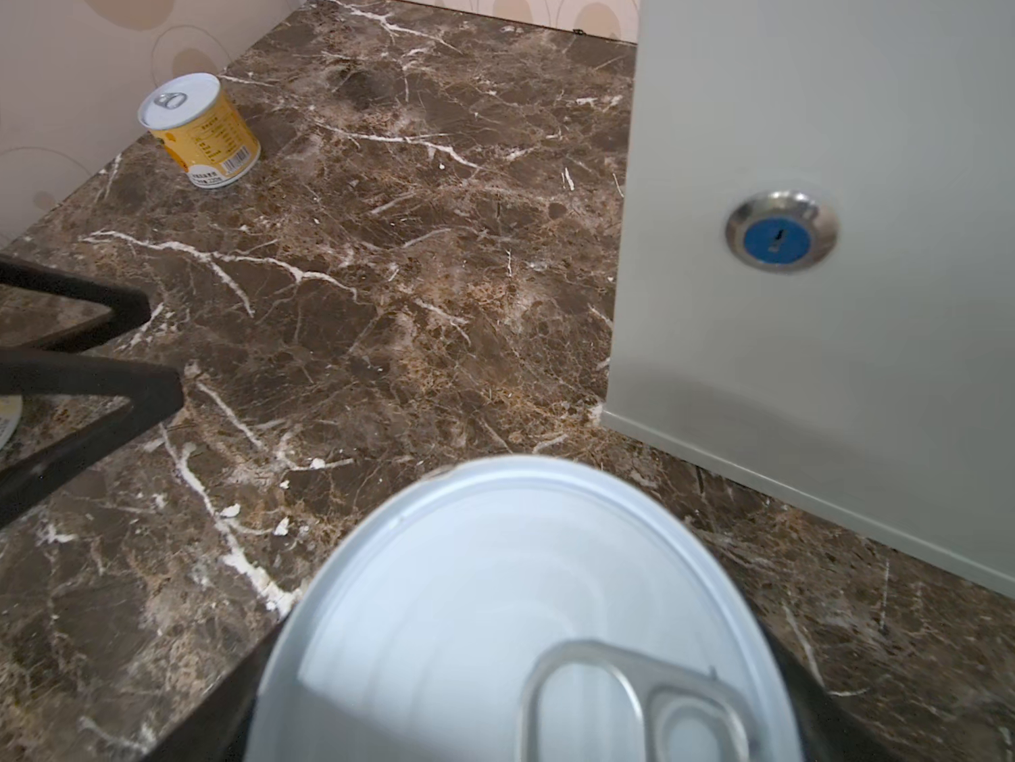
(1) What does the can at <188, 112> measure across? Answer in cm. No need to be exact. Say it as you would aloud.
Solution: Seven centimetres
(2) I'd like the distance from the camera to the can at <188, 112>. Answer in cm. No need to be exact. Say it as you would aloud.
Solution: Forty centimetres
